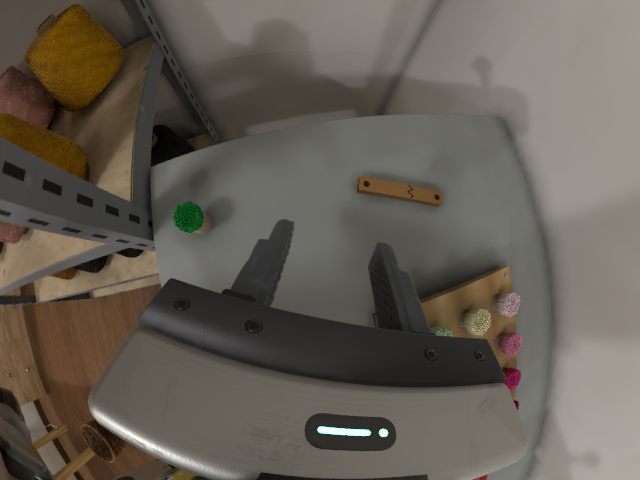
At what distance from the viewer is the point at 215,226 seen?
23.7 cm

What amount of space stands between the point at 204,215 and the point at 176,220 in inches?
1.26

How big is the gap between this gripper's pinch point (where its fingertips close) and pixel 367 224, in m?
0.11

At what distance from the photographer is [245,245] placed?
0.779ft

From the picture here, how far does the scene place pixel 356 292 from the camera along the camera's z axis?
0.789 feet

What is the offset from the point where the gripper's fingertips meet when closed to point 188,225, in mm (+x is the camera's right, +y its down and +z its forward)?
(-126, -16, 42)

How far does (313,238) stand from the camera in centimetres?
24.4

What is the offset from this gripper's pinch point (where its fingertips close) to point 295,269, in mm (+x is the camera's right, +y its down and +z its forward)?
(-33, 26, 86)

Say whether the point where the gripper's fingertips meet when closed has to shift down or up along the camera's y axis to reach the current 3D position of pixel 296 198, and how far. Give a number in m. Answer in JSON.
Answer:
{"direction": "up", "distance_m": 0.046}

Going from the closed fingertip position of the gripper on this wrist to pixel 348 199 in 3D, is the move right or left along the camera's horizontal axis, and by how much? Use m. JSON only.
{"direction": "right", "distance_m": 0.022}

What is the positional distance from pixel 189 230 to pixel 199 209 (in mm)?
21

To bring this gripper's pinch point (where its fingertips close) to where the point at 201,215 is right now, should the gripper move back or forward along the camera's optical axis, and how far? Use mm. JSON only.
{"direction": "forward", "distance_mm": 51}

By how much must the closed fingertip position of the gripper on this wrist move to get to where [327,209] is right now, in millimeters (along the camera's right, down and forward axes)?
(0, -35, 96)

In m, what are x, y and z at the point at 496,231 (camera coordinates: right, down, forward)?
(0.237, -0.011, 0.264)

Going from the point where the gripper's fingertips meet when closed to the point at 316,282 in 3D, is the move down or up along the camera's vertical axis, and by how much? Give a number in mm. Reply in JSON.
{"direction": "down", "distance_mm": 39}

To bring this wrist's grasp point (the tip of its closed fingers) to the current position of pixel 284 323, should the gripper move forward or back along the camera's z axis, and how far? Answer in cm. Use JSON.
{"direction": "back", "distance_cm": 9.2}

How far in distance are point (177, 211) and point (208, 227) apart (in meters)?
0.04

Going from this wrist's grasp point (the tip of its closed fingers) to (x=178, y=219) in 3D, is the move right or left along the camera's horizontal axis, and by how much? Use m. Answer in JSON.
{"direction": "left", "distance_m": 0.136}

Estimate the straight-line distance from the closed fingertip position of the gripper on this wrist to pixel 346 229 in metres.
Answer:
0.10

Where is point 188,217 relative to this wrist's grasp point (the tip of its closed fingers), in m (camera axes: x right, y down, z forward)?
(-0.126, -0.023, 0.041)
